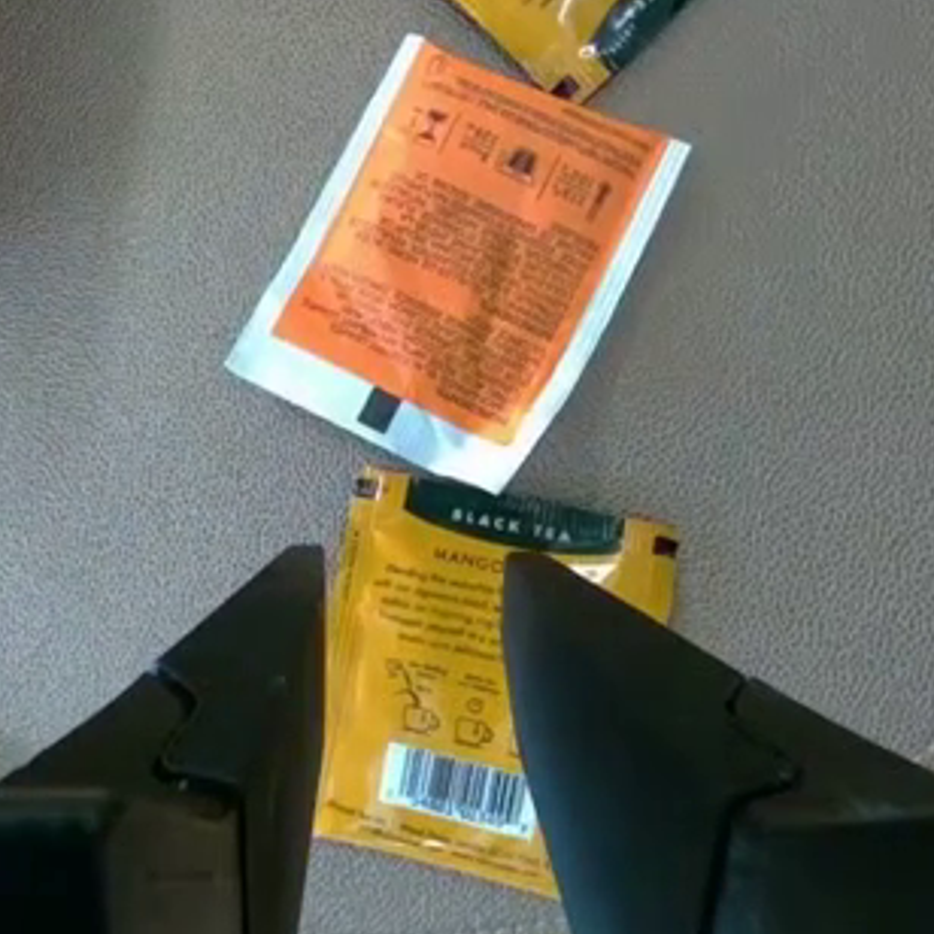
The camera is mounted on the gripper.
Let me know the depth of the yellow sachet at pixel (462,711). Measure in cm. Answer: 19.9 cm
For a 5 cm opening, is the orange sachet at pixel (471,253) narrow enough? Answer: no
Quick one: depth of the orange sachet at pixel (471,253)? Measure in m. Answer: 0.207 m
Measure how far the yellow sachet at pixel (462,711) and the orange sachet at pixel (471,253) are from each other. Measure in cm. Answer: 9.5 cm
